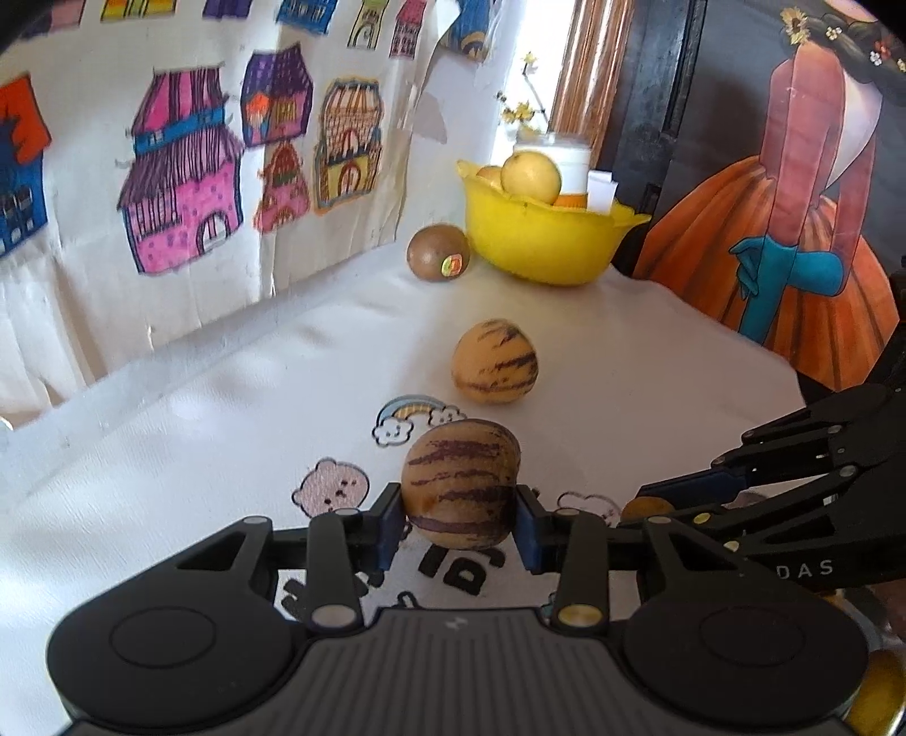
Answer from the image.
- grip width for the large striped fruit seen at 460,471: 0.039m.
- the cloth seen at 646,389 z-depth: 0.316m.
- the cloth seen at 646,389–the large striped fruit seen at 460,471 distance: 0.238m.
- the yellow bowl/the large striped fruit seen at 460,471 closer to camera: The large striped fruit.
